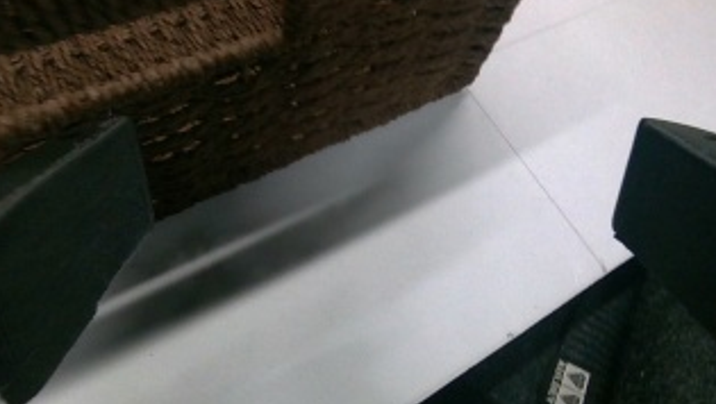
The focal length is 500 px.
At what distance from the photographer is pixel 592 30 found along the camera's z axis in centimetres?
24.9

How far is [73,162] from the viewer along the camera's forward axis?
0.07 m

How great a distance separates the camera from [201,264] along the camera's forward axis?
0.546ft

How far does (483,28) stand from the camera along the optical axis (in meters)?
0.17

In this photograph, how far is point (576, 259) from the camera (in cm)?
19.3

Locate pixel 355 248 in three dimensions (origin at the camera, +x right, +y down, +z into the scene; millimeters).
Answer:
(-1, 17, 178)

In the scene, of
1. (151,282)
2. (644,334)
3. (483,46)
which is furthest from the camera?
(644,334)

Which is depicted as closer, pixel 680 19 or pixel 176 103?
pixel 176 103

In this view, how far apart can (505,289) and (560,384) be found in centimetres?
7.8

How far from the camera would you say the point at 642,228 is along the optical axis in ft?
0.28

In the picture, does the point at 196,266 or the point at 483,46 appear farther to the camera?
the point at 483,46

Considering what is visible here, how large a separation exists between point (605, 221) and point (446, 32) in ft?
0.34

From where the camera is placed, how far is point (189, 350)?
0.15 metres

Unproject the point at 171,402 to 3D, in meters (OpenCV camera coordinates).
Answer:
(-0.056, 0.060, 0.148)

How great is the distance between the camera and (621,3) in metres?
0.26

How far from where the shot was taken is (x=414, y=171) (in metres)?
0.20

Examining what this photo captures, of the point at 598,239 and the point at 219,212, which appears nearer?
the point at 219,212

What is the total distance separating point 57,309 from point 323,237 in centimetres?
11.4

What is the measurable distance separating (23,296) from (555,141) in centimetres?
20.3

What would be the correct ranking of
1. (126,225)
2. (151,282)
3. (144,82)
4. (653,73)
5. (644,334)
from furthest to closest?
(653,73) → (644,334) → (151,282) → (144,82) → (126,225)

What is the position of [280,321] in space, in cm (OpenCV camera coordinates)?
(-2.6, 3.9, 16.3)

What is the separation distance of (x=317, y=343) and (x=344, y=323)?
0.01 m
